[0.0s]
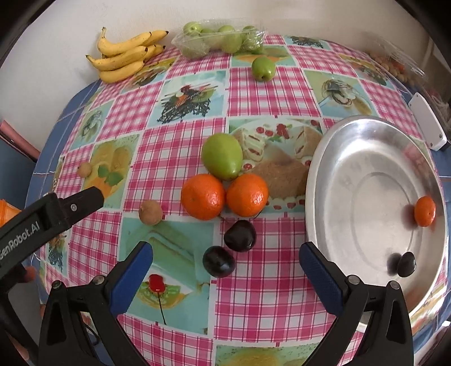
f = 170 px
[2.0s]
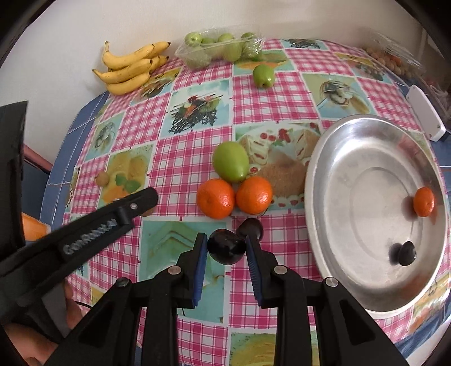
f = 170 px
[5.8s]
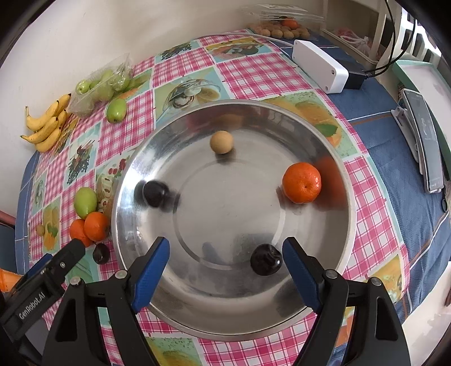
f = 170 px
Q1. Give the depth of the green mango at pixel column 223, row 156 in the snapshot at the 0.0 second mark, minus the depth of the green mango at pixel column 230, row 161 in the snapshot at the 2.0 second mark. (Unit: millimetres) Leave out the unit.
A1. -23

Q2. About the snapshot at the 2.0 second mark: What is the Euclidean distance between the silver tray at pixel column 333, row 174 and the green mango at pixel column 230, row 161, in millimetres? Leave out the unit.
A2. 116

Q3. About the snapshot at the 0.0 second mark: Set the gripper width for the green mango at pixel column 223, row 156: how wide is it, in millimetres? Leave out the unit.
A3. 39

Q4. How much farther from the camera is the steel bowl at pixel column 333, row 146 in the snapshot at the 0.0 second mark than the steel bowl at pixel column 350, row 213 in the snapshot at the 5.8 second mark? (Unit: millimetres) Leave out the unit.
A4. 26

